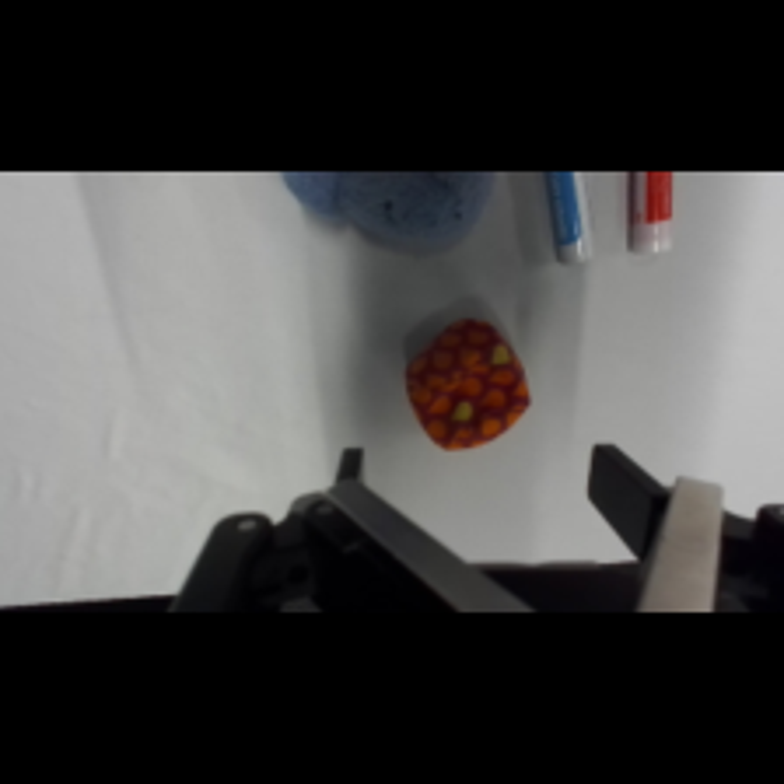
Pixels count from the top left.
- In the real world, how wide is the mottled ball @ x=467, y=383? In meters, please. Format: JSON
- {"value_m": 0.060}
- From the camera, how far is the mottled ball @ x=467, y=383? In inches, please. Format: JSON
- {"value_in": 8.6}
